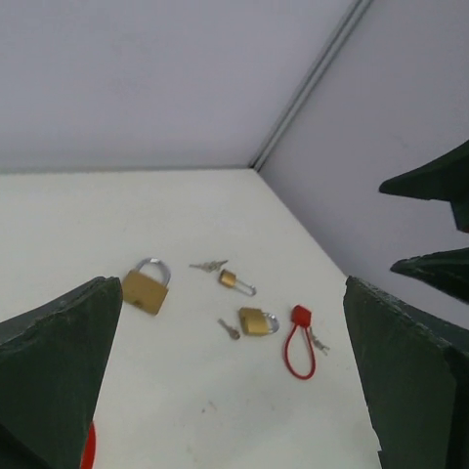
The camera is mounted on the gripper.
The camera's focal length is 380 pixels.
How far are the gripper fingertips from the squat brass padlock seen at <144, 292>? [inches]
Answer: From the end effector fingertips to the squat brass padlock seen at <144, 292> it is 17.2in.
